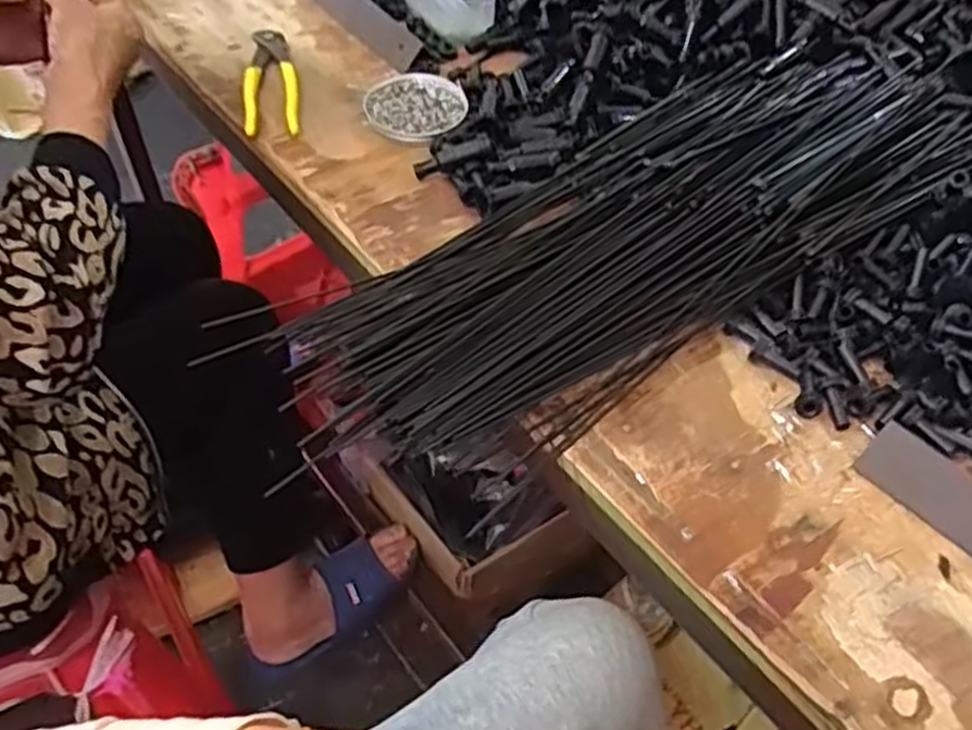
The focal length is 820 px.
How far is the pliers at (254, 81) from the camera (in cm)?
75.9
